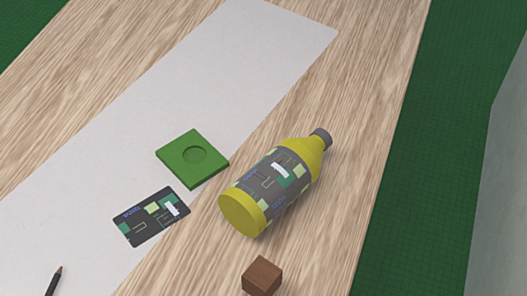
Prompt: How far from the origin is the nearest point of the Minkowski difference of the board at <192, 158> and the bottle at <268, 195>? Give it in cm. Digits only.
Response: 4.8

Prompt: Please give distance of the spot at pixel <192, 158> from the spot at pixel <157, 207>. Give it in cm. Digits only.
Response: 8.8

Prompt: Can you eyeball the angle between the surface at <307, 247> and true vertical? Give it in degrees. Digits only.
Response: 90

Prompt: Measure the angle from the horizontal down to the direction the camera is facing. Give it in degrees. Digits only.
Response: 51

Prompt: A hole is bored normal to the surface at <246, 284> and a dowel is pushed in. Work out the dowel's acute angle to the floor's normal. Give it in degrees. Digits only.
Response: 89

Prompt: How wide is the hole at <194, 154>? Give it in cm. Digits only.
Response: 3.3

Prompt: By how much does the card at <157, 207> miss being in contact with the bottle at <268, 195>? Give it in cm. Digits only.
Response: 4.3

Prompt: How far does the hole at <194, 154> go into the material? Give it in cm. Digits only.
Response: 0.5

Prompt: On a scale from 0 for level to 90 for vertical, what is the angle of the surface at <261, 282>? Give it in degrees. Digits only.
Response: 1

